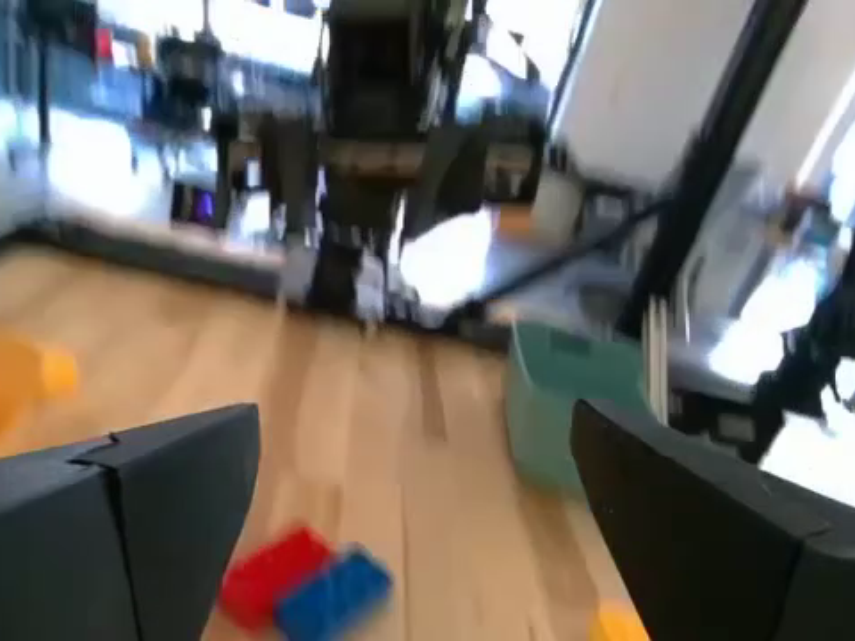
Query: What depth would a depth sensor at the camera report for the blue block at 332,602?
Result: 30.3 cm.
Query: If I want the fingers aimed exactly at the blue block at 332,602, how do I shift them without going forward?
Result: Left 2.8 cm and down 18.6 cm.
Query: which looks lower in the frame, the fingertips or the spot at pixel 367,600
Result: The spot at pixel 367,600.
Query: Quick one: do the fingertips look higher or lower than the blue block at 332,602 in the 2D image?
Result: Higher.
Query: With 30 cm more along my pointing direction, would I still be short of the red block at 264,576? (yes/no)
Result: No.
